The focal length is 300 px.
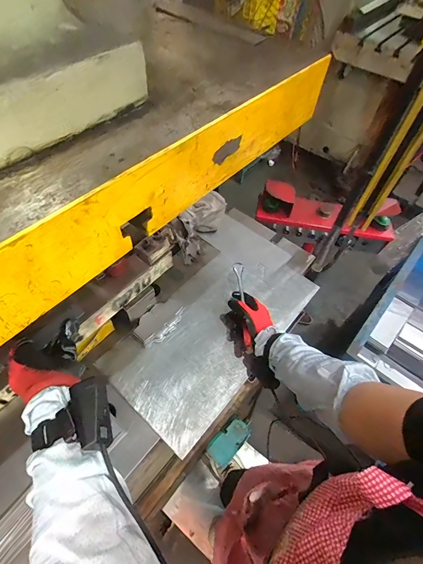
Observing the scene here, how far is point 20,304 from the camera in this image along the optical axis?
9.75 inches

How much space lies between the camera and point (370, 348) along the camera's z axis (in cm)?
142.9

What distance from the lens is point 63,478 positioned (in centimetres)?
28.6

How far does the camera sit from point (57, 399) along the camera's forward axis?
335 millimetres

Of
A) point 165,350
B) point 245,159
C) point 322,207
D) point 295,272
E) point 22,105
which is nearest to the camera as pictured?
point 22,105

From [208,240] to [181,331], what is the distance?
0.289 meters

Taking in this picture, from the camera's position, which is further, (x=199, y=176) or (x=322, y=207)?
(x=322, y=207)

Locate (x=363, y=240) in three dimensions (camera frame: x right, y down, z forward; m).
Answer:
(0.653, -0.177, 1.294)

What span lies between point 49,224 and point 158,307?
0.471m

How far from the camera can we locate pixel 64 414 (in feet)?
1.042

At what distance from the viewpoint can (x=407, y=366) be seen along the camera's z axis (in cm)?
137.3

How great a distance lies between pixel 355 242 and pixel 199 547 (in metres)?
1.346

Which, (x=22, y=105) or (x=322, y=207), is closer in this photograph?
(x=22, y=105)

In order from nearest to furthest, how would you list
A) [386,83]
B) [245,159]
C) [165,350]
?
[245,159], [165,350], [386,83]

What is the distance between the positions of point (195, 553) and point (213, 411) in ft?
2.921

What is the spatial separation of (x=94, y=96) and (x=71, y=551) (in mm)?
389

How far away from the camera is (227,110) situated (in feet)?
1.068

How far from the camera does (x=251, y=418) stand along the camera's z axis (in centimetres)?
131.6

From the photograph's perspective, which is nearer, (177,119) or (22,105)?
(22,105)

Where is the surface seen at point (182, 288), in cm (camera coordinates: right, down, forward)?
(-7.2, 1.6, 74.8)

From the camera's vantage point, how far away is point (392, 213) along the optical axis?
4.036 ft

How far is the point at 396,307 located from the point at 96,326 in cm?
144.5

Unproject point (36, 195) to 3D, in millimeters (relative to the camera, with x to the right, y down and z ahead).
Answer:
(-136, -67, 234)
